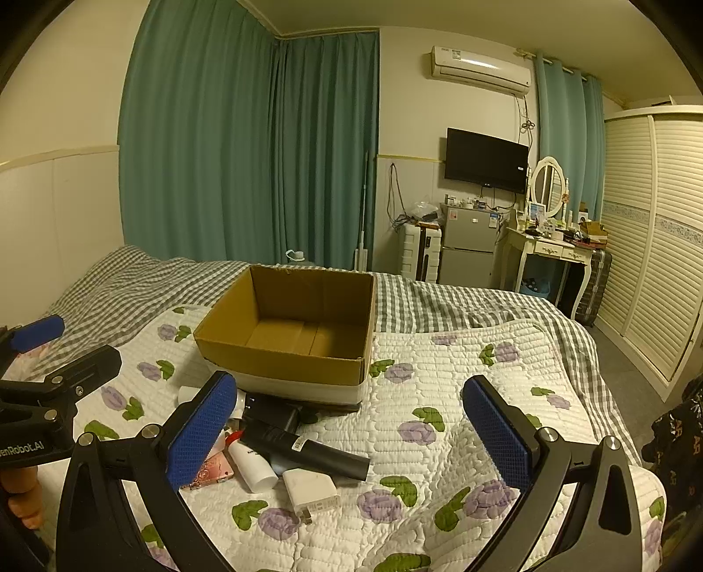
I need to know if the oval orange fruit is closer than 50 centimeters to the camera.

Not in this picture

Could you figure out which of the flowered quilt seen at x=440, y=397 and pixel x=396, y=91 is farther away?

pixel x=396, y=91

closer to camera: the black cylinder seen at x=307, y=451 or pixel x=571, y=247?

black cylinder seen at x=307, y=451

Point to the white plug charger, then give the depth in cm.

x=312, y=489, 22.3 centimeters

